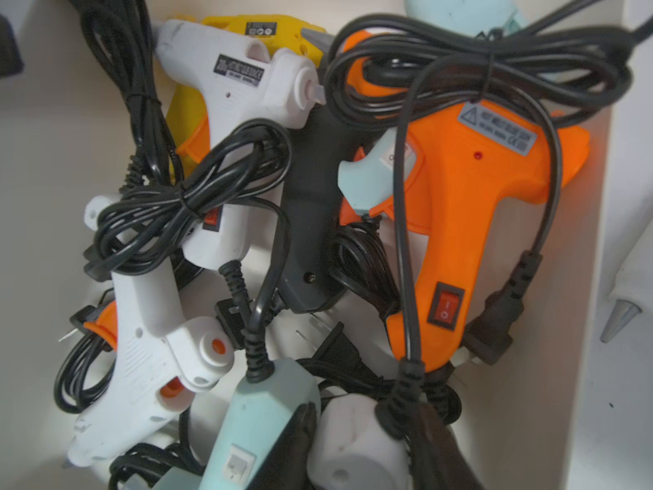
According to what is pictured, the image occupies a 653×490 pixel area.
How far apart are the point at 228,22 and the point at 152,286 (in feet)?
0.495

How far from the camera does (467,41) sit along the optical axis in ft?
0.303

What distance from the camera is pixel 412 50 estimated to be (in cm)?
9.7

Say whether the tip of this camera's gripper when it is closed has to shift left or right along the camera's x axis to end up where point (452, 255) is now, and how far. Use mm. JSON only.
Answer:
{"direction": "right", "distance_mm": 41}

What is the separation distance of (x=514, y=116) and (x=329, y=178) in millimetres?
81

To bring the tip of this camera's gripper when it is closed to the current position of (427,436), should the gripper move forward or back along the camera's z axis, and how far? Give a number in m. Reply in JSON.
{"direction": "back", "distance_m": 0.023}

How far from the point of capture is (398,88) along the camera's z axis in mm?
108

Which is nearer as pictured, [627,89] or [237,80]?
[627,89]

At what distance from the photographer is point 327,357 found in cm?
16.2

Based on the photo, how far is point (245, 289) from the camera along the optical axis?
0.435 feet

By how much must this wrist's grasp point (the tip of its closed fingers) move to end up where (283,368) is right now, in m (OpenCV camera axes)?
(-0.025, -0.007, 0.015)

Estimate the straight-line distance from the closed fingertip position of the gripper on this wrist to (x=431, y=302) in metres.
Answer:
0.047

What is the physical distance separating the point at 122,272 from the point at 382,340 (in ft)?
0.457

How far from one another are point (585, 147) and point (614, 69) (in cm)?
2.5

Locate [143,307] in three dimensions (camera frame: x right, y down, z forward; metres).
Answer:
(-0.083, 0.027, 0.127)

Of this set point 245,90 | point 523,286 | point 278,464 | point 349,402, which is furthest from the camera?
point 245,90

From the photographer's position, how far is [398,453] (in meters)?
0.076

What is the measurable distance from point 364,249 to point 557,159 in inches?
3.23

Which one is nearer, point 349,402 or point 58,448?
point 349,402

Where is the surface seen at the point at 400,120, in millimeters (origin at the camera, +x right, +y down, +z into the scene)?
(26, -40, 95)

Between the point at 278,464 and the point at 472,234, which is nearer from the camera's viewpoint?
the point at 278,464

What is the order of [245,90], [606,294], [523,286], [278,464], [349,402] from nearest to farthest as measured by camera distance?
[278,464]
[349,402]
[523,286]
[245,90]
[606,294]

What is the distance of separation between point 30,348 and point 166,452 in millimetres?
94

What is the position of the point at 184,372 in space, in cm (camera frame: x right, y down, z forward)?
(-6.0, 5.1, 11.8)

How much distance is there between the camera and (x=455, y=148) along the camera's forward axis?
0.104m

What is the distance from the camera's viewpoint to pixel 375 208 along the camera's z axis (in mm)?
127

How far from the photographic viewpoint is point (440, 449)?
0.215 feet
